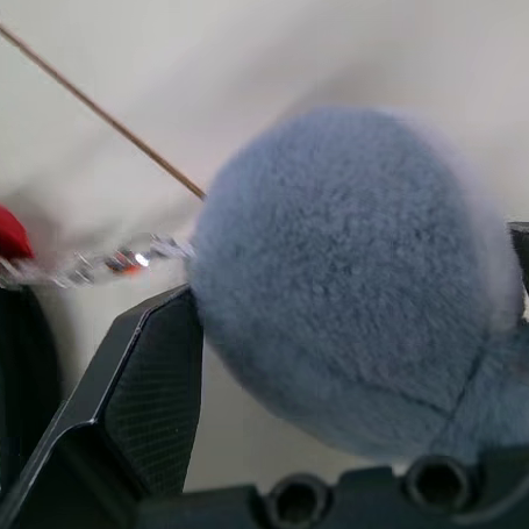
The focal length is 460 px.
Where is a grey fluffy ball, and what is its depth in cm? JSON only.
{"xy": [345, 276], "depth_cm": 7.8}
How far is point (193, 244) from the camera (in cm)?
9.3
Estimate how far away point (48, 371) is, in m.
0.124
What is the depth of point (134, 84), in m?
0.157
